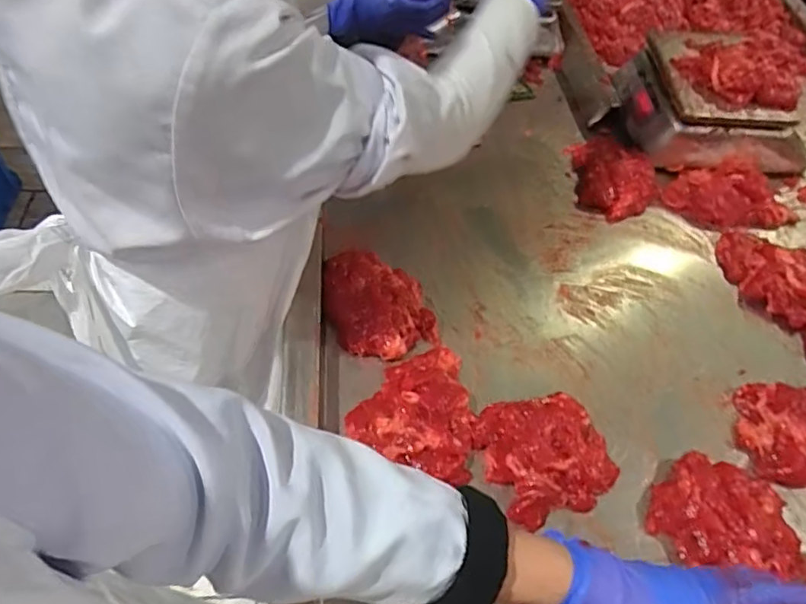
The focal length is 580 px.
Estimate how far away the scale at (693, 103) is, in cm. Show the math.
Opposite edges: (623, 126), (795, 110)
Physical size: about 28.3 cm
Size in pixels = sqrt((795 - 623)^2 + (126 - 110)^2) = 173 px
Depth = focal length * physical size / size in pixels = 580 * 28.3 / 173 = 94.9 cm
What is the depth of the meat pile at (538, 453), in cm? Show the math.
Opposite edges: (494, 403), (537, 529)
Physical size: about 14.3 cm
Size in pixels = sqrt((537 - 494)^2 + (529 - 403)^2) = 133 px
Depth = focal length * physical size / size in pixels = 580 * 14.3 / 133 = 62.4 cm
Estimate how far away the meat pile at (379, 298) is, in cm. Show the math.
Opposite edges: (324, 317), (435, 317)
Physical size: about 13.6 cm
Size in pixels = 435 - 324 = 111 px
Depth = focal length * physical size / size in pixels = 580 * 13.6 / 111 = 71.1 cm
